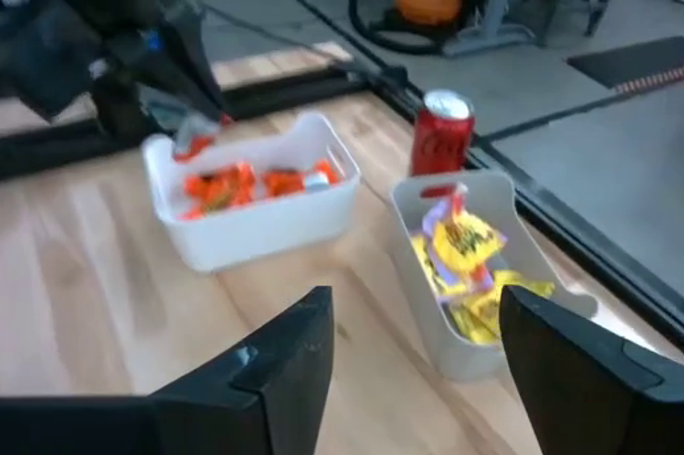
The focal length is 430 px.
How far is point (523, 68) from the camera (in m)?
2.86
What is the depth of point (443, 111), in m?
0.47
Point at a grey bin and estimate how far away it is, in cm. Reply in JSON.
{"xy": [467, 361], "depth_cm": 34.4}
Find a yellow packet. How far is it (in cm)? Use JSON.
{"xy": [467, 242], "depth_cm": 41.5}
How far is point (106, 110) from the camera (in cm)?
51.2
